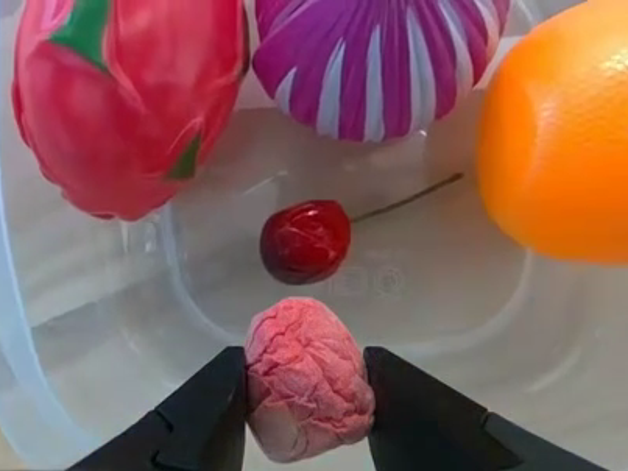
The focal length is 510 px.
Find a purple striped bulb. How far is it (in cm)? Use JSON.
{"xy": [377, 63], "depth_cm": 9.0}
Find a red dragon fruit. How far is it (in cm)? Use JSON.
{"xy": [127, 95], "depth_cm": 9.3}
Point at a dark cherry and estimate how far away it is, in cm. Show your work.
Pixel: (307, 242)
Edge pixels: (261, 249), (349, 236)
Size in the image = √((349 - 261)² + (249 - 236)²) = 89 px
Physical size ≈ 2.1 cm
Distance from the camera = focal length · physical size / size in the image = 510 · 2.1 / 89 = 12.0 cm
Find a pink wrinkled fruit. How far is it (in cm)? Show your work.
Pixel: (307, 382)
Edge pixels: (281, 300), (323, 453)
Size in the image = √((323 - 281)² + (453 - 300)²) = 159 px
Physical size ≈ 3.0 cm
Distance from the camera = focal length · physical size / size in the image = 510 · 3.0 / 159 = 9.6 cm
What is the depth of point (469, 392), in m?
0.148
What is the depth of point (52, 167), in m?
0.107
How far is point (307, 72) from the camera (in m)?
0.094
